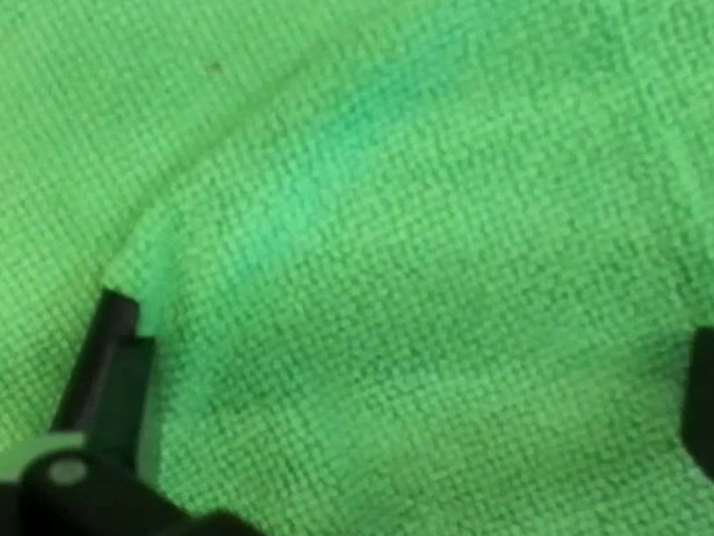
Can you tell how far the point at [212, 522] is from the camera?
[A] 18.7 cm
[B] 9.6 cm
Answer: [B]
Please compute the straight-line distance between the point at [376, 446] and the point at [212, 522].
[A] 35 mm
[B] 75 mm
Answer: [B]
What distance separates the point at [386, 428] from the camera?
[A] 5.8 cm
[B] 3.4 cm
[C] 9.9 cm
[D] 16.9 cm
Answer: [D]
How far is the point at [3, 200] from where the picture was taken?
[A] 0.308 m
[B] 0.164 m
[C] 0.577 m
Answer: [B]
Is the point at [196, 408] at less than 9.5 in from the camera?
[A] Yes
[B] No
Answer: [A]
